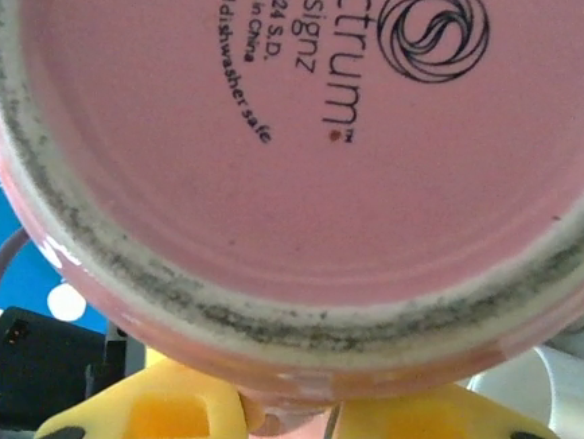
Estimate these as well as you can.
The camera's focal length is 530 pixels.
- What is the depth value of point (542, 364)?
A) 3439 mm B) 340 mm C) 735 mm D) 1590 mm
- B)
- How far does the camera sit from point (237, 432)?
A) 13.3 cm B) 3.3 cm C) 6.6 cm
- C)
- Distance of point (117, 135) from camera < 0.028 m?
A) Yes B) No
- B)
